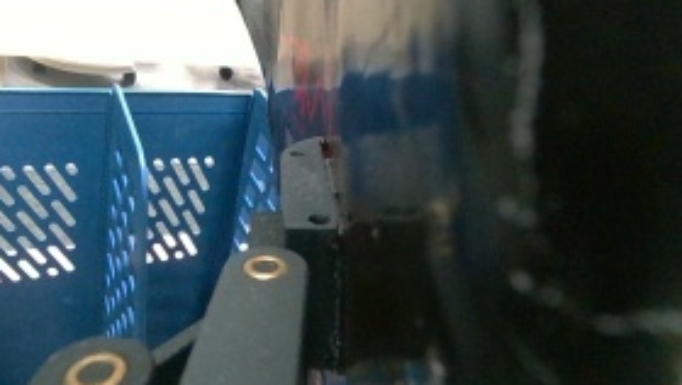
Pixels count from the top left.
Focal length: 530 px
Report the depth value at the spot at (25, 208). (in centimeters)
Roughly 28.3 centimeters.
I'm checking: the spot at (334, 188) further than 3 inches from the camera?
Yes
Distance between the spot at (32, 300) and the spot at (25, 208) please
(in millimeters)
Approximately 73 millimeters.
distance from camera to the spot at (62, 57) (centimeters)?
Approximately 141.0 centimeters.
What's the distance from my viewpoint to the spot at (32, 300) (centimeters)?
32.1 centimeters or so.
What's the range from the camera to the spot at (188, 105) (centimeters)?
Depth: 29.8 centimeters.
